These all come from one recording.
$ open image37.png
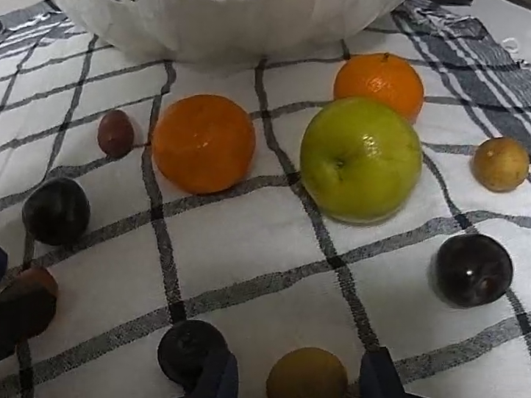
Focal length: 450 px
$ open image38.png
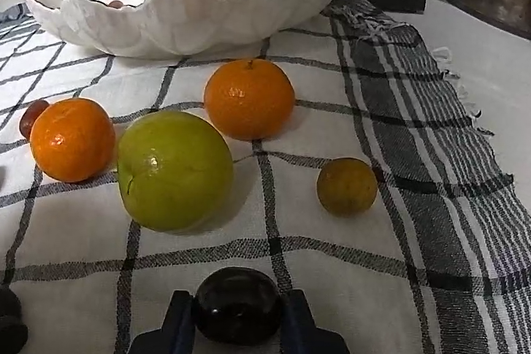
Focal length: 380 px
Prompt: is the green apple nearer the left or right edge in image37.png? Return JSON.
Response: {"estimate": "right"}

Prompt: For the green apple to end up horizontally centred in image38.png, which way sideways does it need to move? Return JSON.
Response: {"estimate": "right"}

